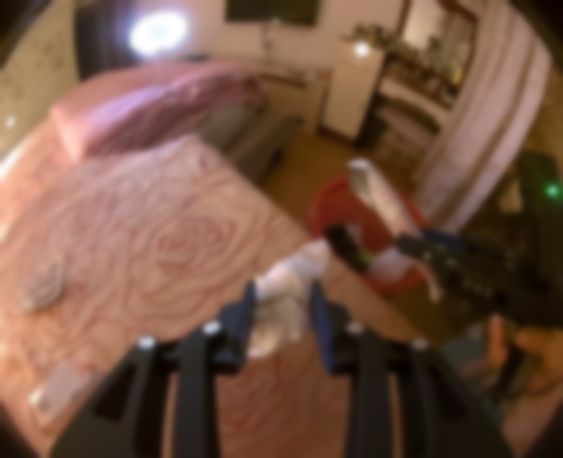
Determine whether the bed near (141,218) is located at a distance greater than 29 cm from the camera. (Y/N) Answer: N
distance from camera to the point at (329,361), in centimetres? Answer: ~6.5 cm
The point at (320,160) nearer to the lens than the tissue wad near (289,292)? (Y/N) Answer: N
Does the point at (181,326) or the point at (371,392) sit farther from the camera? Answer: the point at (181,326)
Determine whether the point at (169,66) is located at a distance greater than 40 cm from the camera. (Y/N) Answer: Y
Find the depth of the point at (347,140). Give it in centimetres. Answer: ~141.4 cm
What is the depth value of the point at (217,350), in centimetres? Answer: ~6.7 cm
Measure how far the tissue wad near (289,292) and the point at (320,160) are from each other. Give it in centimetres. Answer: ~130.7 cm
